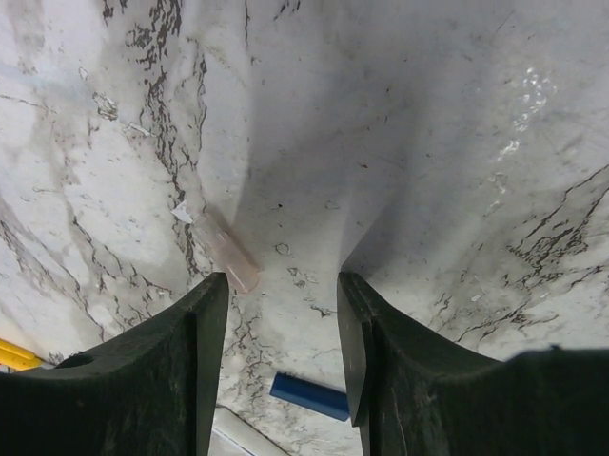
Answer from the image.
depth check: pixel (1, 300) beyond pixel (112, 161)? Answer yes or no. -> yes
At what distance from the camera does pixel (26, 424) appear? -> 44 mm
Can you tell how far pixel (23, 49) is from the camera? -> 115 mm
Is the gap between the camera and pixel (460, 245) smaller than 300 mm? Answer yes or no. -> yes
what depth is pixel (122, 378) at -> 60 mm
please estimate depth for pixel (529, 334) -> 148 mm
